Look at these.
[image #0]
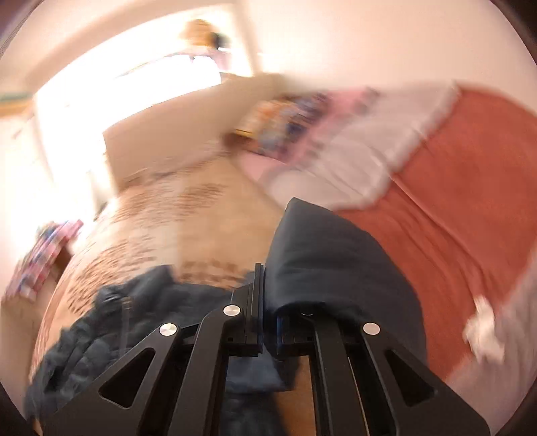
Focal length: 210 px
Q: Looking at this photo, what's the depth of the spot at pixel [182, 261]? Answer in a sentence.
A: The range from the camera to the spot at pixel [182, 261] is 51.0 centimetres.
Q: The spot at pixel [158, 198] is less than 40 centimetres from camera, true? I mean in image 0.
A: No.
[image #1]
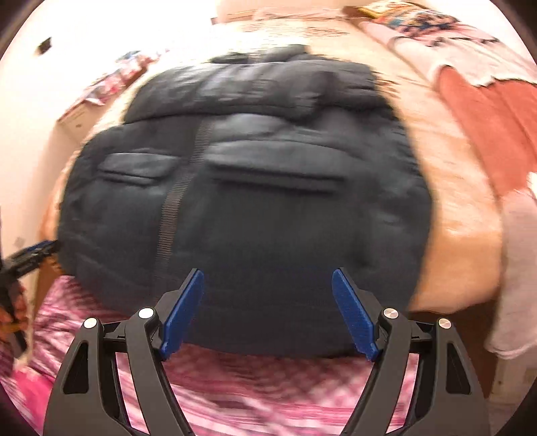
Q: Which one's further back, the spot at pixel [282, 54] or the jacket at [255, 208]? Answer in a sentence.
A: Of the spot at pixel [282, 54] and the jacket at [255, 208], the one farther from the camera is the spot at pixel [282, 54].
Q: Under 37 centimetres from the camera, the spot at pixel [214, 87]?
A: Yes.
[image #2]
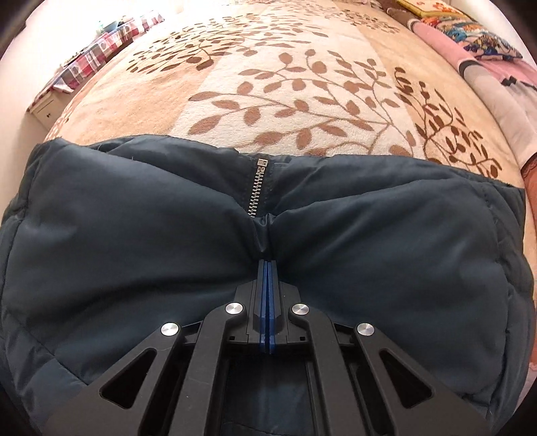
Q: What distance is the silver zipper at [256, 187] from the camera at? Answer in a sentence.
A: The camera depth at the silver zipper at [256, 187] is 12.5 centimetres.
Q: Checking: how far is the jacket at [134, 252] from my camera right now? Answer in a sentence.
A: Measured from the camera, the jacket at [134, 252] is 10.0 centimetres away.
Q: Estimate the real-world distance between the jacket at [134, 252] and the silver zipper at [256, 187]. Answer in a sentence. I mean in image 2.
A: The Euclidean distance from the jacket at [134, 252] to the silver zipper at [256, 187] measures 8.3 centimetres.
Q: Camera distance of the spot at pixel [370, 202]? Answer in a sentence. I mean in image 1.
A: The camera sees the spot at pixel [370, 202] at a depth of 18.7 centimetres.
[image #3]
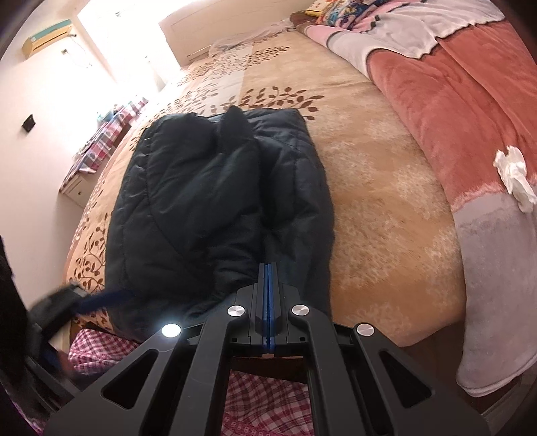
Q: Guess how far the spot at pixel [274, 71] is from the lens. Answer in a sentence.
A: Seen from the camera, the spot at pixel [274, 71] lies at a depth of 54.3 centimetres.
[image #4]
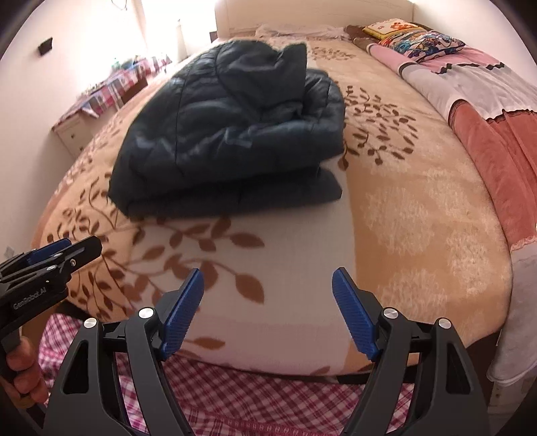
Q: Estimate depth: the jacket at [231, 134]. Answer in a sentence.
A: Looking through the camera, the jacket at [231, 134] is about 18.2 centimetres away.
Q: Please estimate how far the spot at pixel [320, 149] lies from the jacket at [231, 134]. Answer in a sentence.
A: A straight line from the spot at pixel [320, 149] to the jacket at [231, 134] would be 8.5 centimetres long.
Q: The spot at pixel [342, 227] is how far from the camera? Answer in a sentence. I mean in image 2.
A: The estimated depth of the spot at pixel [342, 227] from the camera is 10.4 centimetres.
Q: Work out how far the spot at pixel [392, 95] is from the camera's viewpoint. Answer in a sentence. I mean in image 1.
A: Relative to the camera, the spot at pixel [392, 95] sits at a depth of 32.1 centimetres.
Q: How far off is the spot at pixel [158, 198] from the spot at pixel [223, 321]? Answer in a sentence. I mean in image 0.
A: The Euclidean distance from the spot at pixel [223, 321] to the spot at pixel [158, 198] measures 109.3 centimetres.
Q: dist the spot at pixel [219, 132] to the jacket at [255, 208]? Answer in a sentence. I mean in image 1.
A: The direct distance between the spot at pixel [219, 132] and the jacket at [255, 208] works out to 12.6 centimetres.
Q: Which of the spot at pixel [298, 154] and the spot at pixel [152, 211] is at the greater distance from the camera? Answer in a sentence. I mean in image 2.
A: Seen from the camera, of the spot at pixel [298, 154] and the spot at pixel [152, 211] the further one is the spot at pixel [298, 154].
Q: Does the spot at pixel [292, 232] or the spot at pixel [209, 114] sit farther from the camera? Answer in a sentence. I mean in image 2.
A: Between the spot at pixel [292, 232] and the spot at pixel [209, 114], the greater distance from the camera belongs to the spot at pixel [209, 114].
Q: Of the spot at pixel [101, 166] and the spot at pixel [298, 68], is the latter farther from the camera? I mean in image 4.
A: No.
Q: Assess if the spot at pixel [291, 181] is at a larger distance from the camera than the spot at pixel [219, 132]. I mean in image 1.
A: No.
